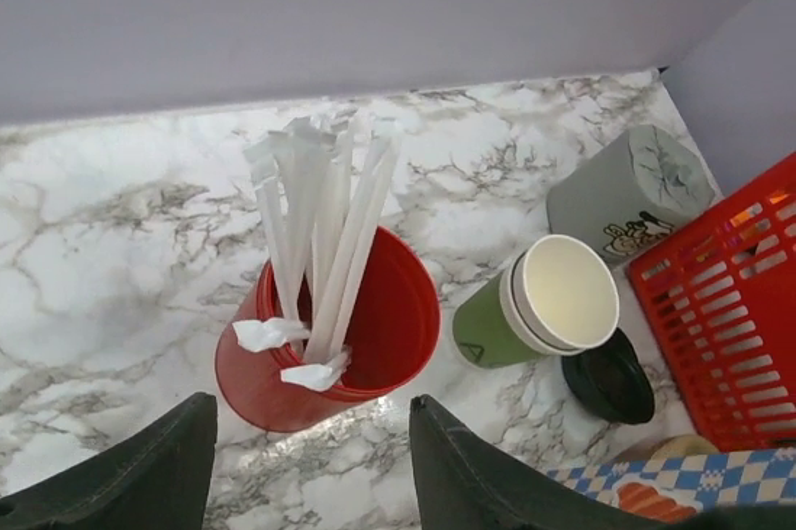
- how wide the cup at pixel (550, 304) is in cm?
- Around 7.9 cm, I'd say.
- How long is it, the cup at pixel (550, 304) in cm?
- close to 12.9 cm
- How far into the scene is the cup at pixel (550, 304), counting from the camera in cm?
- 40.9 cm, roughly.
